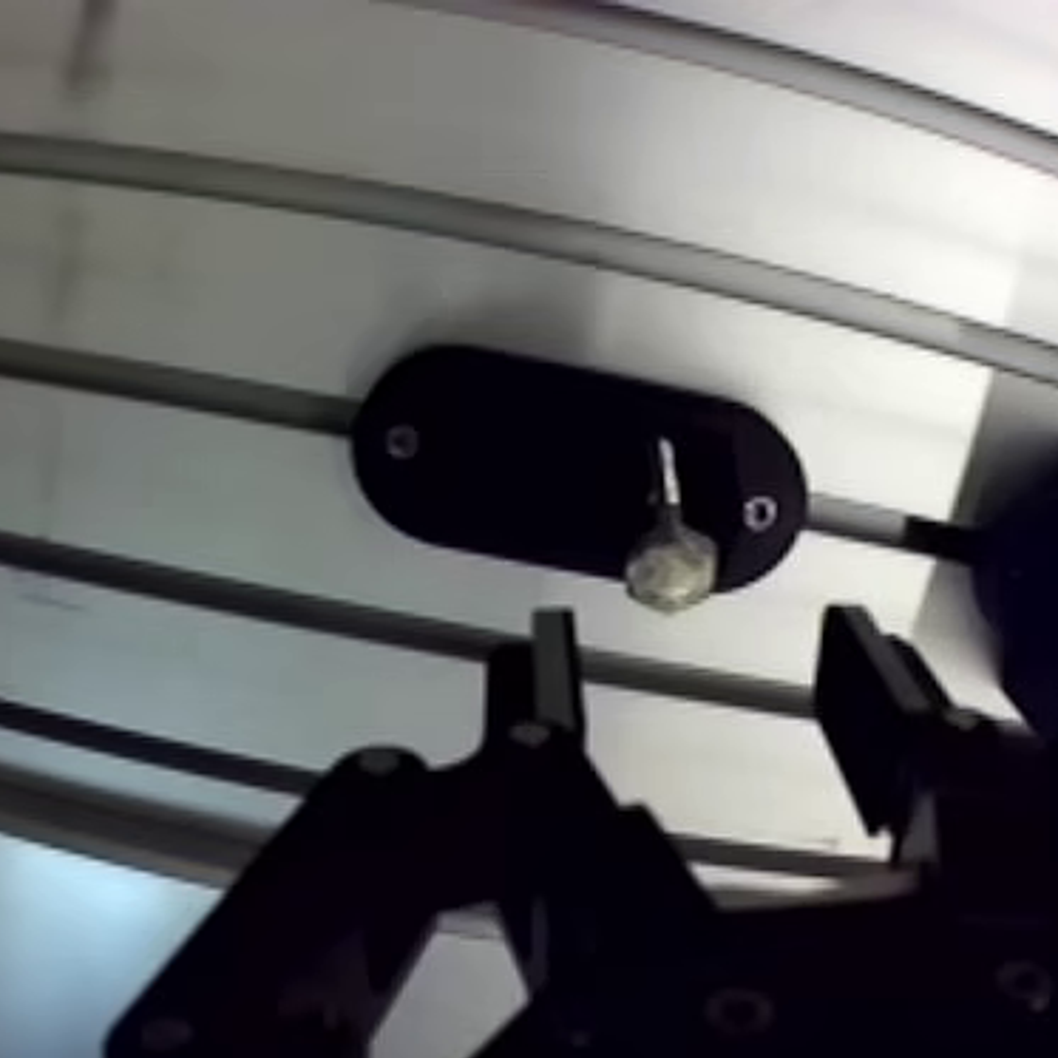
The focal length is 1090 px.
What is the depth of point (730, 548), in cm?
24.6
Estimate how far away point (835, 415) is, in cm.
24.6
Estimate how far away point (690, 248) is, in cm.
23.5
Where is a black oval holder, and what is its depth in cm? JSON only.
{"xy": [506, 438], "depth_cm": 23.8}
